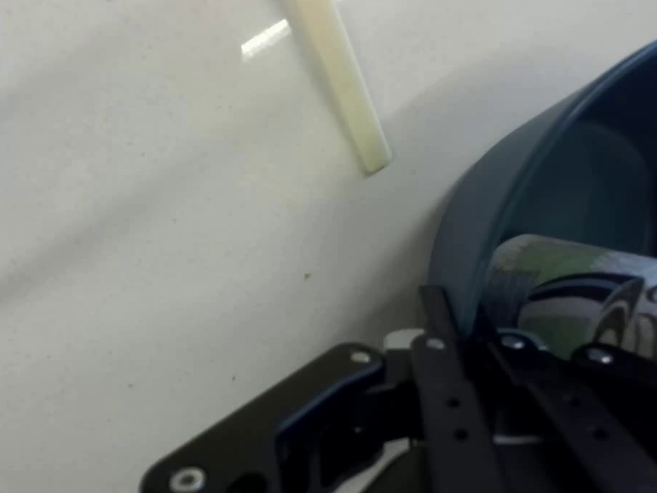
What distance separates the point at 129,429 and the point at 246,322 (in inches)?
2.07

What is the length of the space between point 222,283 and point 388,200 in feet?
0.213

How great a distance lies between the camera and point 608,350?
118mm

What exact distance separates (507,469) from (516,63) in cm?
15.5

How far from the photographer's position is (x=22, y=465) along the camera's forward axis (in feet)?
0.565

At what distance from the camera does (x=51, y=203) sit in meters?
0.153

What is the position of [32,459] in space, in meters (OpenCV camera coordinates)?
(-0.094, 0.068, 0.173)

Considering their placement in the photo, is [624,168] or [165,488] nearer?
[165,488]

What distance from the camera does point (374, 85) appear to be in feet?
0.579

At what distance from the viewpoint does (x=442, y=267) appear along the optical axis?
170mm

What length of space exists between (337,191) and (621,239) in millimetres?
139

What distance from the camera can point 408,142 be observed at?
187 mm

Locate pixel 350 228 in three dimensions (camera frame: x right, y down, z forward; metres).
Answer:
(0.008, -0.006, 0.189)

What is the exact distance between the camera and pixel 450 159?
195mm

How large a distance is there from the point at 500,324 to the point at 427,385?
0.079 metres

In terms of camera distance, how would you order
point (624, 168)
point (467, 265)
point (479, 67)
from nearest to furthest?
point (467, 265) → point (479, 67) → point (624, 168)

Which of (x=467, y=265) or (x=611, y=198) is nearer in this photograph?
(x=467, y=265)

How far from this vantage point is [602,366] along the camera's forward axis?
0.113m

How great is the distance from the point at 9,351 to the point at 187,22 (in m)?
0.109

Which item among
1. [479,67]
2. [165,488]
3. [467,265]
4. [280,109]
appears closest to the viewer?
[165,488]

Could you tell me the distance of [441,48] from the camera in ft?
0.593

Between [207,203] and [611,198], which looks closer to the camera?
[207,203]

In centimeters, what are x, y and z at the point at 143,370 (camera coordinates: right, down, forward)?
(-6.1, 4.1, 17.7)
